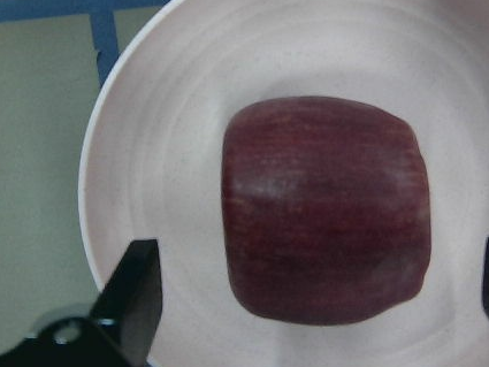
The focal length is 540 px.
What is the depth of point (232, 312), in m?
0.24
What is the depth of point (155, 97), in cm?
21.1
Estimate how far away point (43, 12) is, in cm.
21.9
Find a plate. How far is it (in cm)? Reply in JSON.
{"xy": [386, 27], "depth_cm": 21.2}
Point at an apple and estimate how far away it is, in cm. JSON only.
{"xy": [327, 218], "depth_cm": 15.0}
